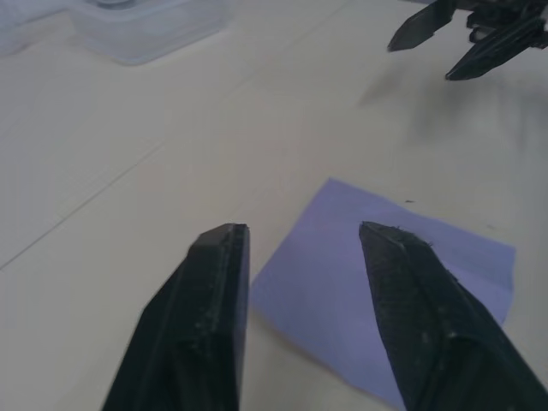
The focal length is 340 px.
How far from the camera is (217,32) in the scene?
0.487 m

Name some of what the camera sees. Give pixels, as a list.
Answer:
- sheet [462,258]

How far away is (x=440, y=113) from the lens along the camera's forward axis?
340mm

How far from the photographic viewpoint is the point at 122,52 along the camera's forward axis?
0.398m

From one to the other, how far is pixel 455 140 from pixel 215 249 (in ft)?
1.015

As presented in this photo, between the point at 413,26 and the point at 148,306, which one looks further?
the point at 413,26

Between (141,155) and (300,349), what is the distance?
222 millimetres

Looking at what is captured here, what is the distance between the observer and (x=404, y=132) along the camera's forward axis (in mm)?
320

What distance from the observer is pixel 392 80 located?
15.01 inches

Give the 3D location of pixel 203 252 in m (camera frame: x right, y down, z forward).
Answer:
(-0.015, 0.010, 0.072)

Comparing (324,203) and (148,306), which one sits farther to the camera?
(324,203)

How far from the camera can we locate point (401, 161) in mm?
291

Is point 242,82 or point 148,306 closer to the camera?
point 148,306

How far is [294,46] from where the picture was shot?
459 millimetres

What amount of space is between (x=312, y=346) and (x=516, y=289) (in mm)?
135

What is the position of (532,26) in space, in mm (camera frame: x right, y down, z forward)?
(174, -120, 225)

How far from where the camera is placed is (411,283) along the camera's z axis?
6.6cm

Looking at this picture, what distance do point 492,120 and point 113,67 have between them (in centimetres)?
44.4
